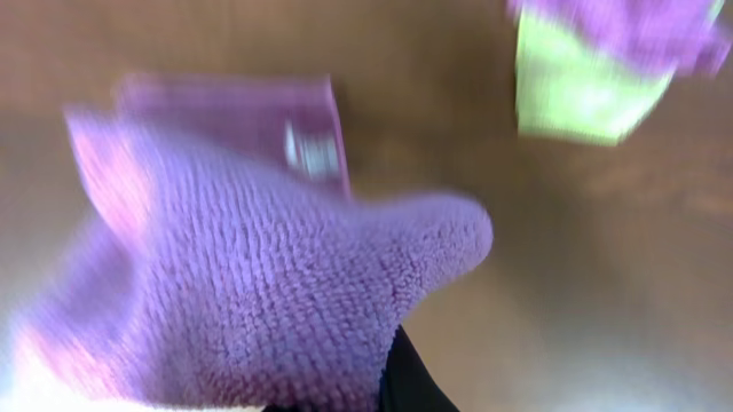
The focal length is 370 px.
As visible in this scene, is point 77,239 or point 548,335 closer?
point 77,239

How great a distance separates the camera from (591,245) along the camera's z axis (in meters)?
0.305

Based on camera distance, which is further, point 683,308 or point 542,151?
point 683,308

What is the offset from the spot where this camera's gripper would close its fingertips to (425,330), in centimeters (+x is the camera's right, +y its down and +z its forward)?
(4.5, 5.5, 17.0)

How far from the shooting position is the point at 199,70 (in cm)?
23.9

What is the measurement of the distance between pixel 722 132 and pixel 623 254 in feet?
0.554

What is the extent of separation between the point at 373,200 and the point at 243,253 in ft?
0.614

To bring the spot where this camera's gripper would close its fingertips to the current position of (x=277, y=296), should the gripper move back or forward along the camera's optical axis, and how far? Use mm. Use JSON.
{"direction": "back", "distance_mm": 23}

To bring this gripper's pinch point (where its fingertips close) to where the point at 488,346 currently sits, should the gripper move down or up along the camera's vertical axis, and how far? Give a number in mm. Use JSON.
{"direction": "down", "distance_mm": 71}

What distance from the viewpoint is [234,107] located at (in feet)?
0.717

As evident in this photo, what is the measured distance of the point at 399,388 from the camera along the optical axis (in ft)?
0.207

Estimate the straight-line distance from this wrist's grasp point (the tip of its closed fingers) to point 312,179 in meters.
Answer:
0.119

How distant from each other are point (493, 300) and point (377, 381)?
23.8 centimetres

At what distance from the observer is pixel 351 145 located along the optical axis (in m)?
0.260

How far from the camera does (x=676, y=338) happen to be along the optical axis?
321 millimetres

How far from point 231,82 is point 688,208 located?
402mm

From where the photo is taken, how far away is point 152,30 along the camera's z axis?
0.766 feet

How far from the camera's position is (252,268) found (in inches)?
2.98

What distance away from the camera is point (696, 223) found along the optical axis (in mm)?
335

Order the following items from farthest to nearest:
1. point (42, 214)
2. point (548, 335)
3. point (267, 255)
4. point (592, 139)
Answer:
point (592, 139), point (548, 335), point (42, 214), point (267, 255)

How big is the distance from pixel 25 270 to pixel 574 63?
1.307 feet

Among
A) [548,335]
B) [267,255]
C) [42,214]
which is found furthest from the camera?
[548,335]

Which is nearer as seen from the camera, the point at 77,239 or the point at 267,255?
the point at 267,255

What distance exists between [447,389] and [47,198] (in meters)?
0.284

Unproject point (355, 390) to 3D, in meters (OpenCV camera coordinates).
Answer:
(-0.001, 0.032, 0.064)

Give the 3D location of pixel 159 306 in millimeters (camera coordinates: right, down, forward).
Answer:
(-42, 21, 77)

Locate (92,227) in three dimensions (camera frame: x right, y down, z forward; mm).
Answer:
(-151, 13, 205)
